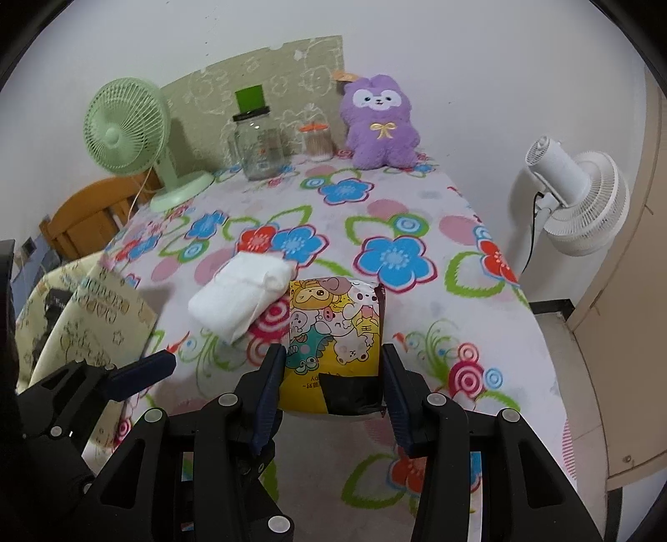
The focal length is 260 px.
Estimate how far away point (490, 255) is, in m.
0.24
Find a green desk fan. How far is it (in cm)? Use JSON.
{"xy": [134, 138], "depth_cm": 30.1}
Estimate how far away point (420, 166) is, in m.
0.42
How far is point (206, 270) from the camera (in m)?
0.28
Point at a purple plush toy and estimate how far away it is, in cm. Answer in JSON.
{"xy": [379, 121], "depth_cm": 37.8}
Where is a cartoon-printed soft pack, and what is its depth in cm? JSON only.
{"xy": [334, 334], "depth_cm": 11.7}
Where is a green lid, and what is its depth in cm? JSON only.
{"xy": [250, 99], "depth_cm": 34.9}
